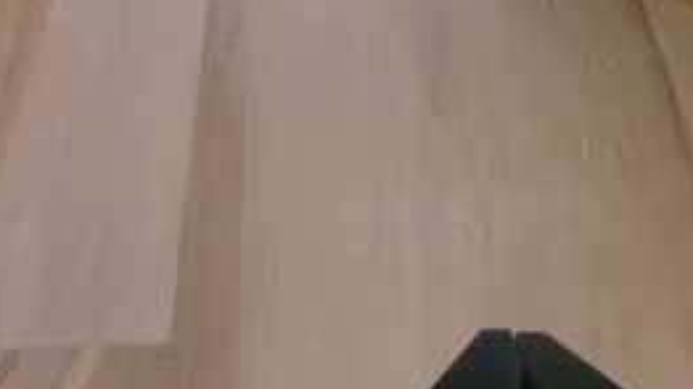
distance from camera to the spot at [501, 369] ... 8.9 cm
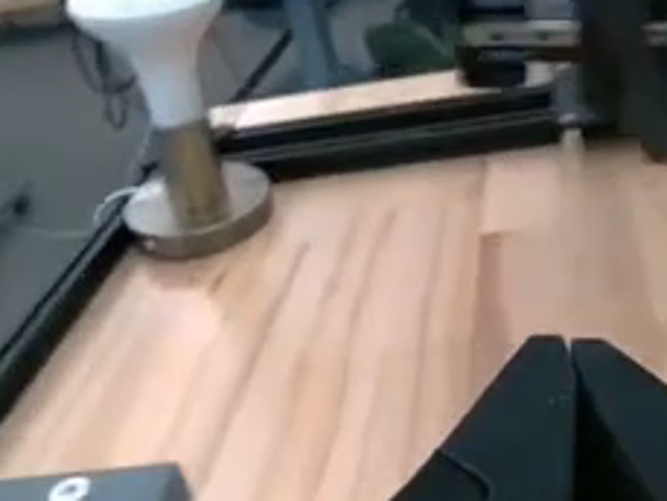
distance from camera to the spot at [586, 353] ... 9.7 cm
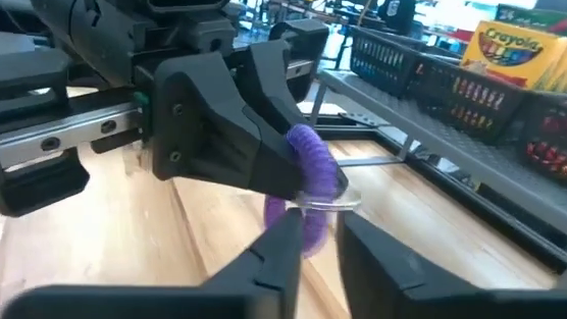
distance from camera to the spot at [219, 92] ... 13.5 cm
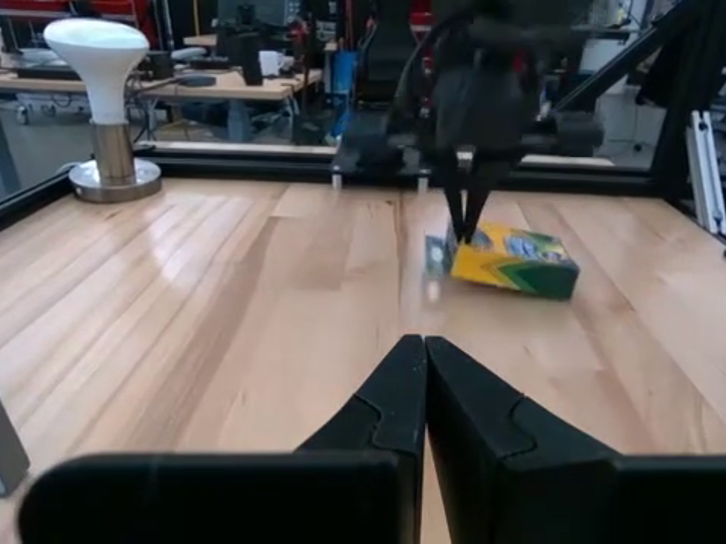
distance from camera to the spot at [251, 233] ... 48.9 cm
